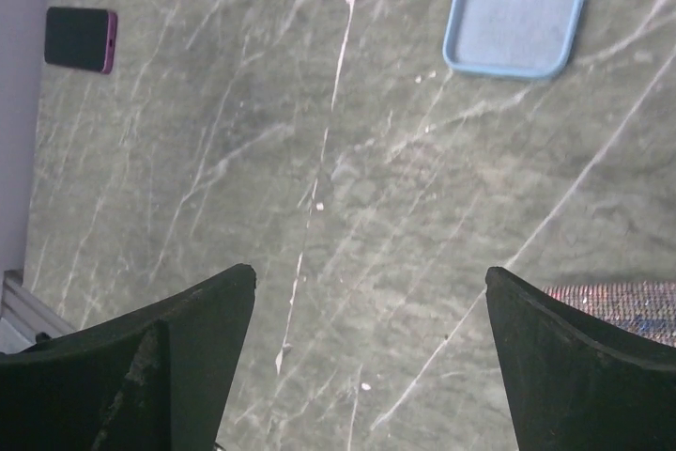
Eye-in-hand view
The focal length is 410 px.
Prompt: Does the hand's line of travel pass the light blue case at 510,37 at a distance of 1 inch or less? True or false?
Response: false

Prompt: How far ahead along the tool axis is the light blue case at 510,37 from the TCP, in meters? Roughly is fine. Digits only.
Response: 0.17

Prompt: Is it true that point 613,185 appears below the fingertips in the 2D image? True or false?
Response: false

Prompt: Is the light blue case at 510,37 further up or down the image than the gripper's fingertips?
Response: up

